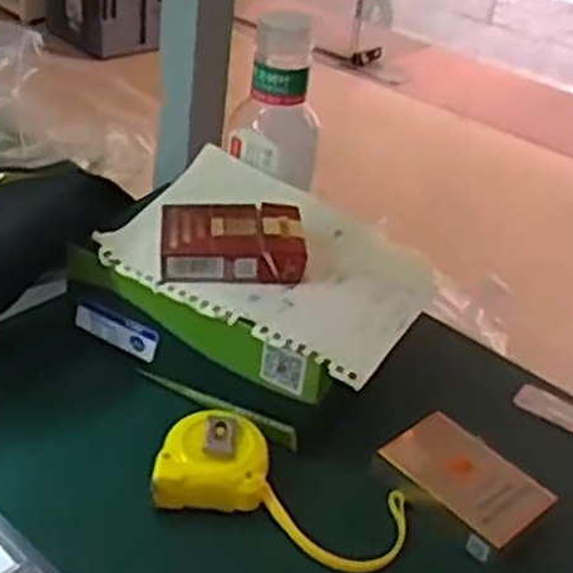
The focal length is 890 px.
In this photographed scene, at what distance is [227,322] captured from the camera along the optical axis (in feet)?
1.716

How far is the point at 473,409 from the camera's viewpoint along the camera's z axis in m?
0.620

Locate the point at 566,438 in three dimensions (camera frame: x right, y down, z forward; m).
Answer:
(0.183, 0.099, 0.594)

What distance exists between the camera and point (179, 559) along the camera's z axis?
48.4 cm

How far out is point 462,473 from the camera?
517 mm

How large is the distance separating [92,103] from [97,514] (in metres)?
1.033

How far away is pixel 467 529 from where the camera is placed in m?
0.490

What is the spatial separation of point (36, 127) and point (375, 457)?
1.104m

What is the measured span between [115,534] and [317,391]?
0.137m

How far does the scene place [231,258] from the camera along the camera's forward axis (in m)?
0.541

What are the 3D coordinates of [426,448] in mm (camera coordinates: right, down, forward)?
(83, 95, 530)

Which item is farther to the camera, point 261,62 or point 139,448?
point 261,62

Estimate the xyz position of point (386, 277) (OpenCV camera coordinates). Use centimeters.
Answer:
(6.3, -0.6, 55.7)

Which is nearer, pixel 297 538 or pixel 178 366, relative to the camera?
pixel 297 538

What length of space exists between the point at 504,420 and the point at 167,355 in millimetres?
233

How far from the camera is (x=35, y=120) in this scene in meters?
1.456

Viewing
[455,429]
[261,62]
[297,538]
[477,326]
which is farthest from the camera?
[477,326]

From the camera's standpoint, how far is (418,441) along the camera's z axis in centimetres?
53.4

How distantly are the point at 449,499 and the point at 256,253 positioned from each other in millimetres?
180

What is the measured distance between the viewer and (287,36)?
0.604m

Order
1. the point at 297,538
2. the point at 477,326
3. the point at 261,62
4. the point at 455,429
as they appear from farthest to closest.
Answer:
the point at 477,326 > the point at 261,62 > the point at 455,429 > the point at 297,538

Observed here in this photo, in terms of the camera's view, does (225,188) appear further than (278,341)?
Yes

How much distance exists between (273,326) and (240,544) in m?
0.121
